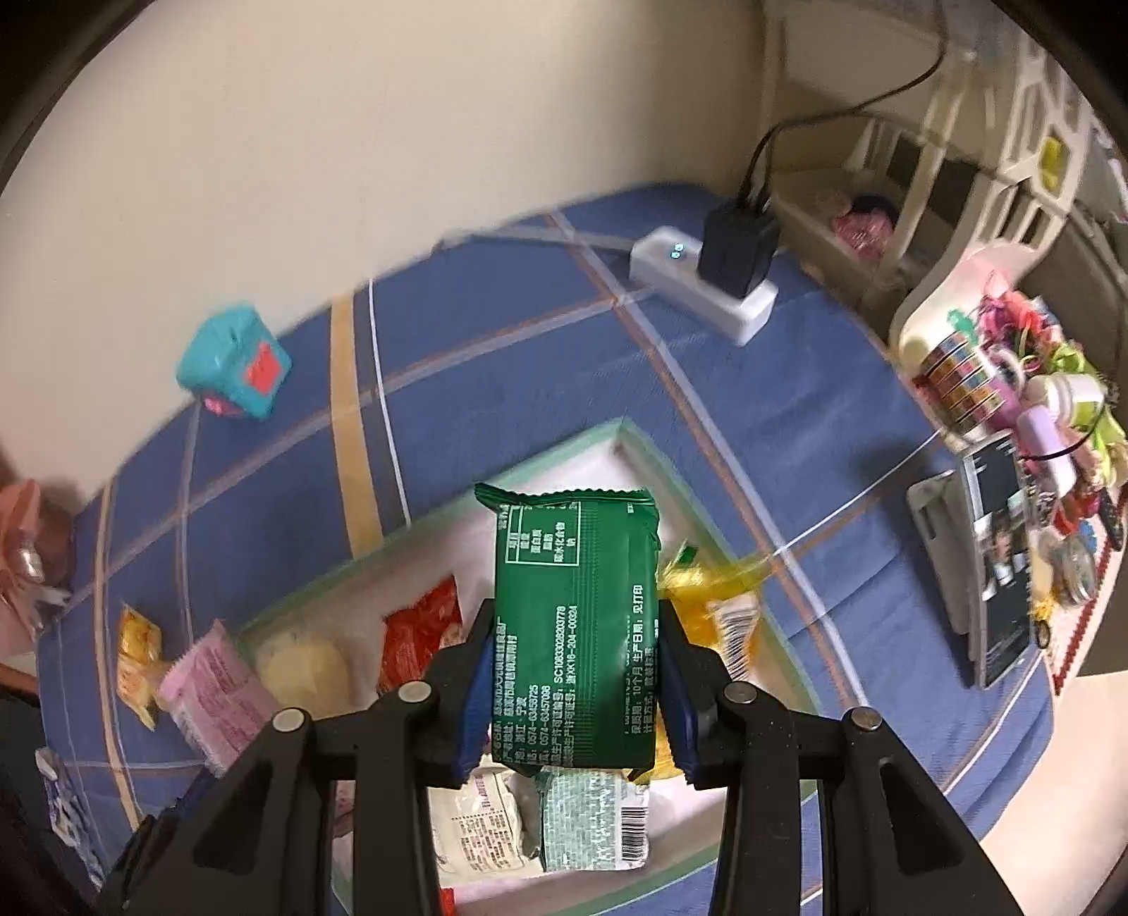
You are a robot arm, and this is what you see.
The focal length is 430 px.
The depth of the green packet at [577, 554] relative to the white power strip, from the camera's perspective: closer.
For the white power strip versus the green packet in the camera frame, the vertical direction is up.
